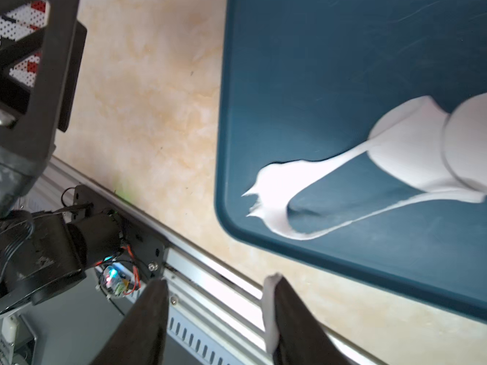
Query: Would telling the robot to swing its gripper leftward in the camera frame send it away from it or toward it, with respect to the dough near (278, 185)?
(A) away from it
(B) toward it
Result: A
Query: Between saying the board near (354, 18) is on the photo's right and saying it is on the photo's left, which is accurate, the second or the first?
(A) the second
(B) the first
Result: B
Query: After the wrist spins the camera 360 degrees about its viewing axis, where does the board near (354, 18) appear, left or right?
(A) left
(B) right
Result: B
